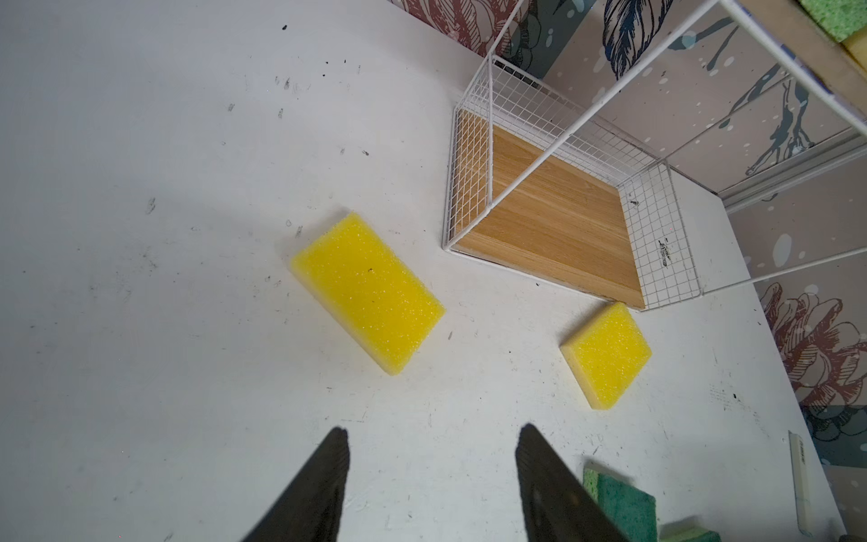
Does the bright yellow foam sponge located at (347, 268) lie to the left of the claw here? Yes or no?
Yes.
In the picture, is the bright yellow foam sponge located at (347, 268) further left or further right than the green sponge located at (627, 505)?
Left.
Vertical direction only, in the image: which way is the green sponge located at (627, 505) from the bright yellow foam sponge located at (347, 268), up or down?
Down.
